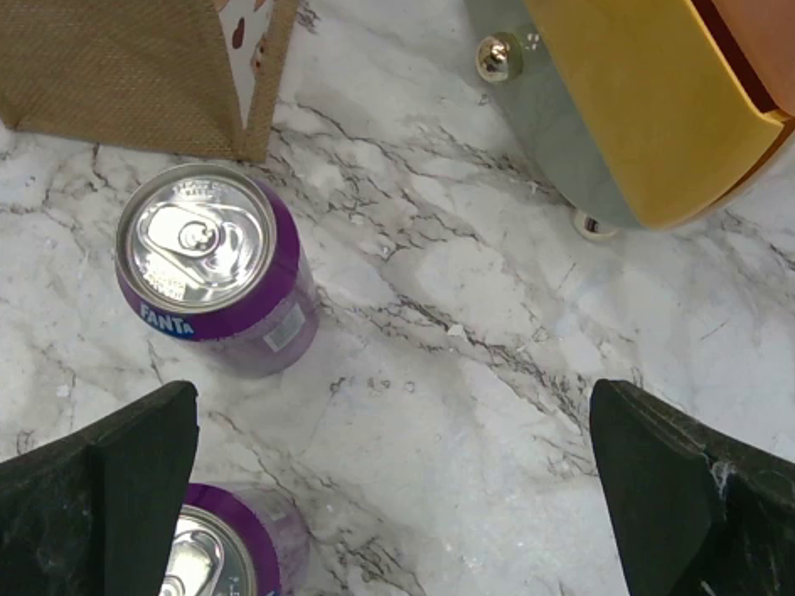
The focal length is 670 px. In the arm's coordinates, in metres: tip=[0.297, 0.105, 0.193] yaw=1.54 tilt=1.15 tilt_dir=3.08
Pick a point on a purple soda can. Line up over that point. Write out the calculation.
Purple soda can: pixel (209, 256)
Spot straight below the gripper: (380, 449)
Gap right in the picture ≈ -0.060 m
Gap up in the picture ≈ 0.055 m
Picture right, in the arm's axes = (cos(yaw), sin(yaw)) = (cos(1.54), sin(1.54)) = (0.031, 1.000)
Picture up, in the arm's axes = (-sin(yaw), cos(yaw)) = (-1.000, 0.031)
Move = gap right * picture right + gap up * picture up = -0.060 * (0.031, 1.000) + 0.055 * (-1.000, 0.031) = (-0.057, -0.058) m
Target = tip + move = (0.297, 0.105) + (-0.057, -0.058) = (0.240, 0.047) m
Distance to move = sqrt((-0.057)^2 + (-0.058)^2) = 0.081 m
Lined up before moving (within 0.02 m)? 0.081 >= 0.02, so no
